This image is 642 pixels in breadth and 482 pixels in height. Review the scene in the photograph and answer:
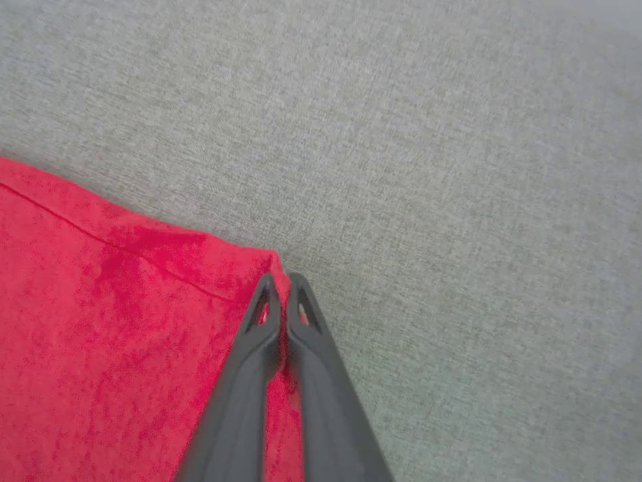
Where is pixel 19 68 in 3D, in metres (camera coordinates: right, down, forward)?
(-0.138, -0.079, 0.131)

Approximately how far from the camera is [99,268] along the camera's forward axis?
11.5cm

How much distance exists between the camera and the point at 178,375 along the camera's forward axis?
0.113m

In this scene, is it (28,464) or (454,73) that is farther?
(454,73)

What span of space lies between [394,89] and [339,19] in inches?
1.75

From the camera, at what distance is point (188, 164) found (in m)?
0.133

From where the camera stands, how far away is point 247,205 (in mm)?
133

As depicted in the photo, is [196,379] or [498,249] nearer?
[196,379]

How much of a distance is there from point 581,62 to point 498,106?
0.056 m

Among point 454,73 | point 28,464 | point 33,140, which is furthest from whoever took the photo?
point 454,73

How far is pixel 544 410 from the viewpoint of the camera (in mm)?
137

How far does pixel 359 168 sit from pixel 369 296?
54mm

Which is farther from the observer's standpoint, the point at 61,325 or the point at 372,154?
the point at 372,154

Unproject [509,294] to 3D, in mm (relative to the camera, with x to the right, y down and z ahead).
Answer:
(77, 22, 142)

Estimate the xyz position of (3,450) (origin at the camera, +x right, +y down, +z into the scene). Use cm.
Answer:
(-11.3, 7.5, 10.0)

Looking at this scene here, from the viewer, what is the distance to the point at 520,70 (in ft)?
0.539

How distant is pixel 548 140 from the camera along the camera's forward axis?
0.158m

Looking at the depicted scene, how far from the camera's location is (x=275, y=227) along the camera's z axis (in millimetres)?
133

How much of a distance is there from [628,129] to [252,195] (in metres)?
0.182

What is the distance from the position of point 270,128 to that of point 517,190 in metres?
0.111

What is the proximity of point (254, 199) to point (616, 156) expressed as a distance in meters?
0.169

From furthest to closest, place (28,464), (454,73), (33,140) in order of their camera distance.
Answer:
1. (454,73)
2. (33,140)
3. (28,464)

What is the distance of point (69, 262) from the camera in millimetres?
113
